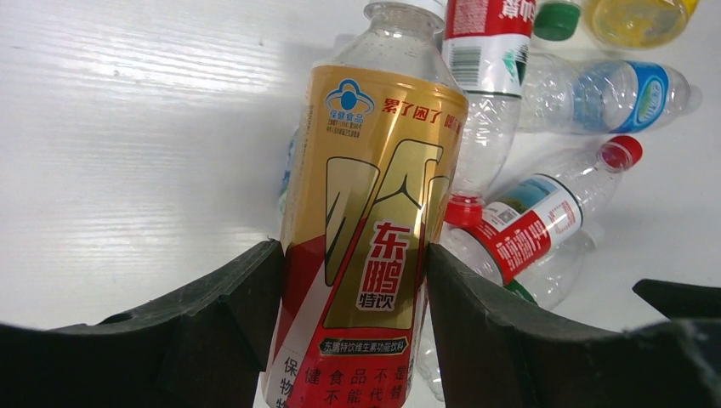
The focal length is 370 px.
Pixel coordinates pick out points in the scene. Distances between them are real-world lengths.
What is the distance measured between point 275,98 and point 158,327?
0.225m

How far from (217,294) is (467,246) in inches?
9.13

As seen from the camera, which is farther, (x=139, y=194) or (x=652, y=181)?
(x=652, y=181)

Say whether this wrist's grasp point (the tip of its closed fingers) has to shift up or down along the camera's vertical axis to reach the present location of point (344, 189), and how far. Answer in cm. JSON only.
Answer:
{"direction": "up", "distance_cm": 2.3}

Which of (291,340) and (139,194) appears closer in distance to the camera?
(291,340)

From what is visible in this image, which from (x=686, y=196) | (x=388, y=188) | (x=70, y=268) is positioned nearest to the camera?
(x=388, y=188)

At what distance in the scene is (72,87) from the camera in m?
0.221

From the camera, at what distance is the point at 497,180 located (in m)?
0.348

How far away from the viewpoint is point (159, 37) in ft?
0.755

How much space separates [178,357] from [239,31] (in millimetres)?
235

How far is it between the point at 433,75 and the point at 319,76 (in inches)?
1.57

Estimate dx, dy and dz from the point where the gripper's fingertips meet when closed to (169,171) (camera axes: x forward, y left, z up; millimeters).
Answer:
(101, 129, 42)

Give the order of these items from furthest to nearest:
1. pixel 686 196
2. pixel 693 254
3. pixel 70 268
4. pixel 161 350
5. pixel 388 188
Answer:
pixel 693 254, pixel 686 196, pixel 70 268, pixel 388 188, pixel 161 350

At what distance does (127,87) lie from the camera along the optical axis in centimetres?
23.1

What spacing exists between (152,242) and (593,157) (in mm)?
386

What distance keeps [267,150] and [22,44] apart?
0.147m

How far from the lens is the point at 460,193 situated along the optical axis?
29.1cm

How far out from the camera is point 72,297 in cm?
24.9

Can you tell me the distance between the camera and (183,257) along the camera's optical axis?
0.267 metres

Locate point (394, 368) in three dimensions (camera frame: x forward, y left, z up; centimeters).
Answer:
(13.8, -1.1, -6.0)

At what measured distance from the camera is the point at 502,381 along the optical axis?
0.061 metres

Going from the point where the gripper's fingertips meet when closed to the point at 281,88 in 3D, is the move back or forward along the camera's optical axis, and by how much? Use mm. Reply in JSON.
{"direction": "forward", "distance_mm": 113}

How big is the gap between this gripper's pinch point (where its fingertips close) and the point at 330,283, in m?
0.023

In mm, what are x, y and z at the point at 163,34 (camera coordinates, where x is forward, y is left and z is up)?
(231, 128, 110)

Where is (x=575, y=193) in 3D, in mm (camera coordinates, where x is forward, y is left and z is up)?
(309, -177, 13)

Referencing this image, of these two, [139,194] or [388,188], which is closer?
[388,188]

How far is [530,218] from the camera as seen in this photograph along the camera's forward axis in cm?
29.8
